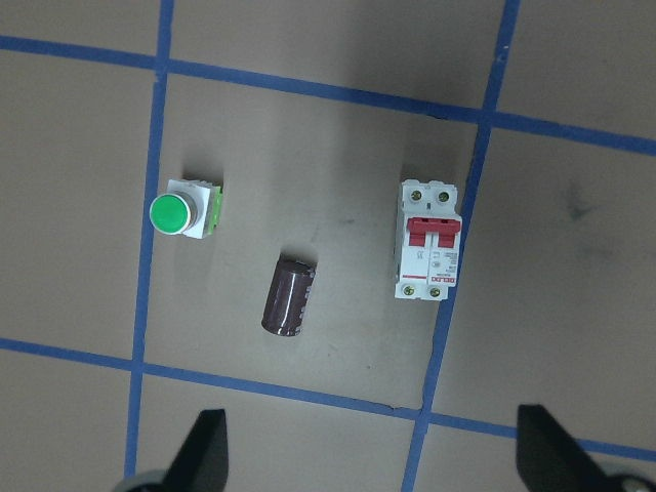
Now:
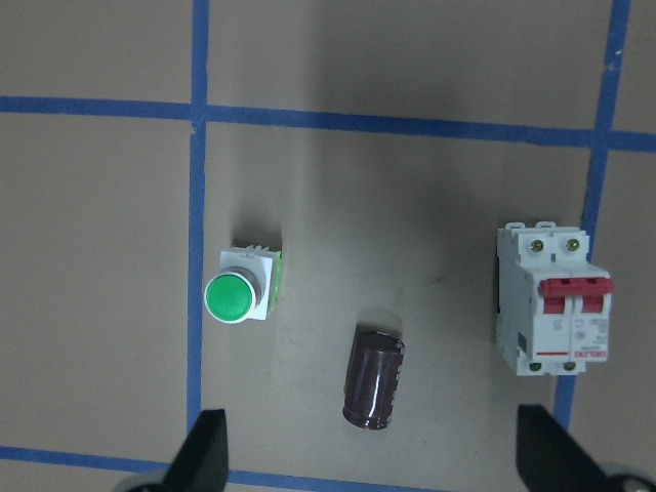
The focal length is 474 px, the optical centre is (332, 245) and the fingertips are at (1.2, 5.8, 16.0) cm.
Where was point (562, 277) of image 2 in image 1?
[424, 217]
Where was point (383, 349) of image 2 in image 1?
[296, 271]
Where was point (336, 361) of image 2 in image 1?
[262, 283]
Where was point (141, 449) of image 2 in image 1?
[96, 344]
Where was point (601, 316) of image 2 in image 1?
[452, 250]
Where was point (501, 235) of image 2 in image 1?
[400, 188]
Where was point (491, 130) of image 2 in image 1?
[400, 102]
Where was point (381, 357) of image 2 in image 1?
[294, 277]
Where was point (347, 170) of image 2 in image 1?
[282, 125]
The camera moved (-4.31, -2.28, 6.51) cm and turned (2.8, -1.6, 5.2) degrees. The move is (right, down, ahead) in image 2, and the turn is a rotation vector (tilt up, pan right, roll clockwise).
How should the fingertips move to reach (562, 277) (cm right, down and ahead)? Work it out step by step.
In image 1: (424, 217)
Lens distortion: small
Without the rotation = (424, 217) rotated by (-2.8, 1.6, -5.2) degrees = (436, 231)
Shift in x = 436 − 562 = -126 px
Pixels from centre = 436 − 332 = 104 px
Depth = (focal length × move right − pixels from centre × move ahead) / shift = (474 × (-4.31) − 104 × 6.51) / (-126) = (-2042.94 − 677.04) / (-126) = -2719.98 / (-126) = 21.6 cm
Right of the camera = (x − centre x) × depth / focal length = (562 − 332) × 21.6 / 474 = 10.5 cm
Down from the camera = (y − centre y) × depth / focal length = (277 − 245) × 21.6 / 474 = 1.5 cm
From the fingertips = (right, down, depth) − fingertips = (10.5, 1.5, 21.6) − (1.2, 5.8, 16.0) = (9.3, -4.3, 5.6) cm
Between the fingers? no
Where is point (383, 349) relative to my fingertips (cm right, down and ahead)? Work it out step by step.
In image 1: (296, 271)
Lens distortion: small
Without the rotation = (296, 271) rotated by (-2.8, 1.6, -5.2) degrees = (313, 297)
Shift in x = 313 − 383 = -70 px
Pixels from centre = 313 − 332 = -19 px
Depth = (focal length × move right − pixels from centre × move ahead) / shift = (474 × (-4.31) − (-19) × 6.51) / (-70) = (-2042.94 − (-123.69)) / (-70) = -1919.25 / (-70) = 27.4 cm
Right of the camera = (x − centre x) × depth / focal length = (383 − 332) × 27.4 / 474 = 2.9 cm
Down from the camera = (y − centre y) × depth / focal length = (349 − 245) × 27.4 / 474 = 6.0 cm
From the fingertips = (right, down, depth) − fingertips = (2.9, 6.0, 27.4) − (1.2, 5.8, 16.0) = (1.7, 0.2, 11.4) cm
Between the fingers? no
